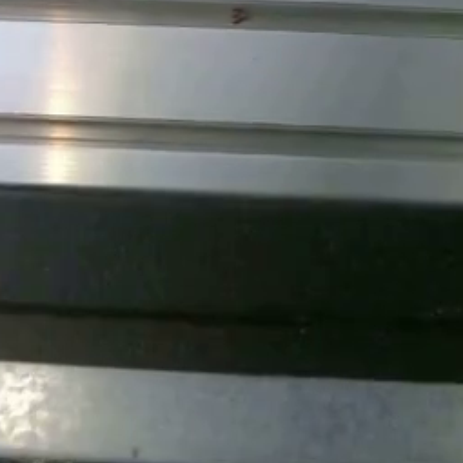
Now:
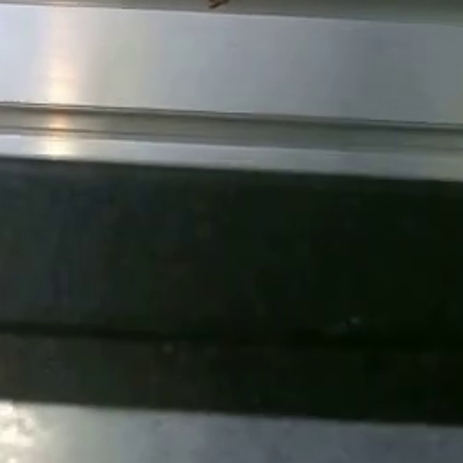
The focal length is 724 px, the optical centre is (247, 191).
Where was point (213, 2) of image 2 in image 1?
[235, 19]
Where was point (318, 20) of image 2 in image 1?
[333, 37]
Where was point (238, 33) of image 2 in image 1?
[258, 49]
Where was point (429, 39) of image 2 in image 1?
[438, 53]
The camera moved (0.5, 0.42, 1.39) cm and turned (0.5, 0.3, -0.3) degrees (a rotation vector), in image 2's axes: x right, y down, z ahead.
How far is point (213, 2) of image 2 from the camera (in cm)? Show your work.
Same point in image 1: (235, 19)
Lens distortion: small
With the camera's turn undone = (235, 19) rotated by (-0.5, -0.3, 0.3) degrees = (232, 26)
Disparity in y = 26 − 2 = 24 px
Pixels from centre = 26 − 191 = -165 px
Depth = (focal length × move down − pixels from centre × move ahead) ÷ disparity = (724 × 0.42 − (-165) × 1.39) ÷ 24 = (304.08 − (-229.35)) ÷ 24 = 533.43 ÷ 24 = 22.2 cm
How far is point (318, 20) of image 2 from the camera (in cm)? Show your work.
Same point in image 1: (333, 37)
Lens distortion: small
With the camera's turn undone = (333, 37) rotated by (-0.5, -0.3, 0.3) degrees = (330, 44)
Disparity in y = 44 − 20 = 24 px
Pixels from centre = 44 − 191 = -147 px
Depth = (focal length × move down − pixels from centre × move ahead) ÷ disparity = (724 × 0.42 − (-147) × 1.39) ÷ 24 = (304.08 − (-204.33)) ÷ 24 = 508.41 ÷ 24 = 21.2 cm
